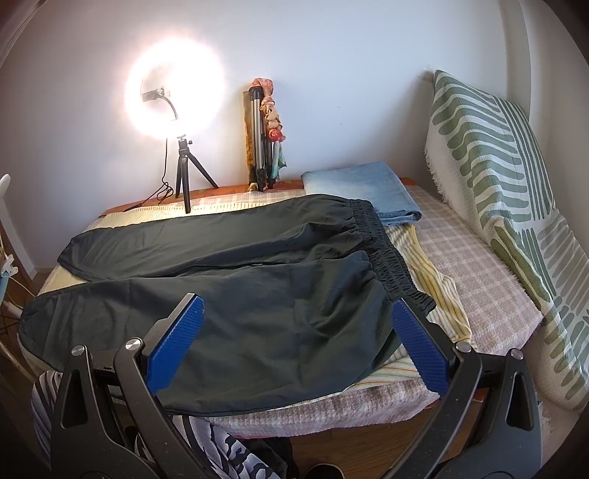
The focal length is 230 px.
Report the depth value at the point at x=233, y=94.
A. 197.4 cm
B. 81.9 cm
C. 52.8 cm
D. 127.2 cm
C.
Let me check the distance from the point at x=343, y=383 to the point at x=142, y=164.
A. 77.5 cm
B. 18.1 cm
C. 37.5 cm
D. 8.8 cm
A.
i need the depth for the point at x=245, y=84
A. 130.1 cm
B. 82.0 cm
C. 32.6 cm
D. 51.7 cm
D.
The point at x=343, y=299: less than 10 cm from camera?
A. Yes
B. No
B.
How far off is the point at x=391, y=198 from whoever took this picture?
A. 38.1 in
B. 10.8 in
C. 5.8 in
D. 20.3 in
D.
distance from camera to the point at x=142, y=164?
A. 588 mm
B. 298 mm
A.
